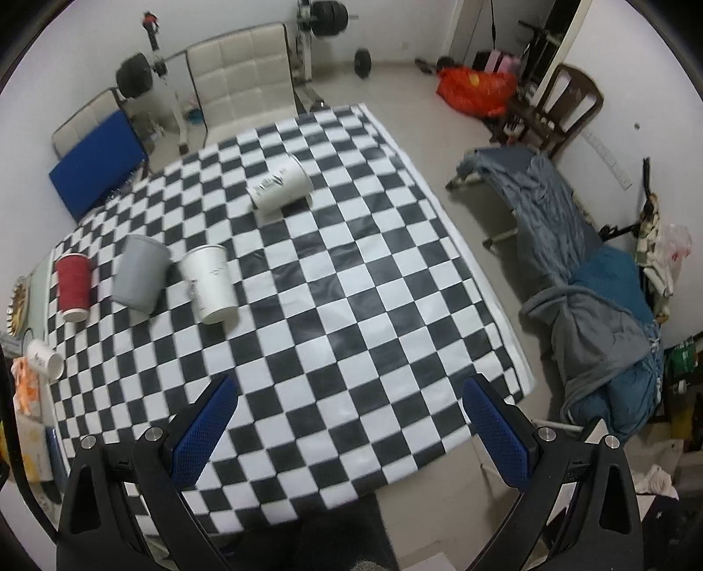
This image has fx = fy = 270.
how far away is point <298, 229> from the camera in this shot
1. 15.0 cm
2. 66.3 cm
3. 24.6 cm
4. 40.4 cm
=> 4
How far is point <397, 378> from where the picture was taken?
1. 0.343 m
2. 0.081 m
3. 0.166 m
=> 1
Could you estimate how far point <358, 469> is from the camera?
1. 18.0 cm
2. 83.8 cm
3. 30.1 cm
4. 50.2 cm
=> 3
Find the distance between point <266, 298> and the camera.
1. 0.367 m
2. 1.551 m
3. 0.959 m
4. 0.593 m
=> 1
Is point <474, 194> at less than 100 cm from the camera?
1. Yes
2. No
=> 2
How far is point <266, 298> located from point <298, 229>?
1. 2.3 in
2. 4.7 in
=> 2
